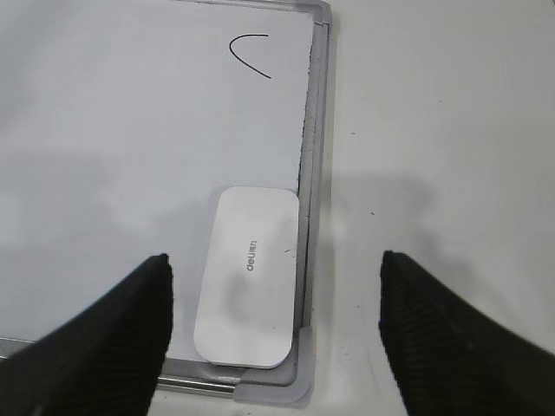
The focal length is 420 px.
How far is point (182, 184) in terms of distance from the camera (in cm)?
36.2

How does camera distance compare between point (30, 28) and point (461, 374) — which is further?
point (30, 28)

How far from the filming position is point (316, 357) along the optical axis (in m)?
0.292

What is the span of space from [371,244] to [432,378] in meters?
0.260

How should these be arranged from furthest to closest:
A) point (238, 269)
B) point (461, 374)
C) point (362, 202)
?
point (362, 202), point (238, 269), point (461, 374)

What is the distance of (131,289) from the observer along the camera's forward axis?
9.6 centimetres

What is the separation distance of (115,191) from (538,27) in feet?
1.716

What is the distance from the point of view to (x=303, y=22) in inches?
19.85

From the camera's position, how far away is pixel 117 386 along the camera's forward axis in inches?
3.25

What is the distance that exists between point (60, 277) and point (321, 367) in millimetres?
195

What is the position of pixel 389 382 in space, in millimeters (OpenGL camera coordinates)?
(74, -127, -286)

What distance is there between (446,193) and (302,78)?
18.6 centimetres

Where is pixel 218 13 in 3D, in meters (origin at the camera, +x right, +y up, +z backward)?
(-0.073, 0.212, -0.508)

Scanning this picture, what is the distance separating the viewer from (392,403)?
279 mm

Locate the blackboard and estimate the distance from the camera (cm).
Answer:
(314, 129), 40.7 cm

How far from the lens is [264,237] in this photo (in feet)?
0.970

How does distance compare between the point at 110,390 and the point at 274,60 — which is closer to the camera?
the point at 110,390

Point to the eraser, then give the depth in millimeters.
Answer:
[247, 275], 278 millimeters

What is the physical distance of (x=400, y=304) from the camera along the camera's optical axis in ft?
0.341
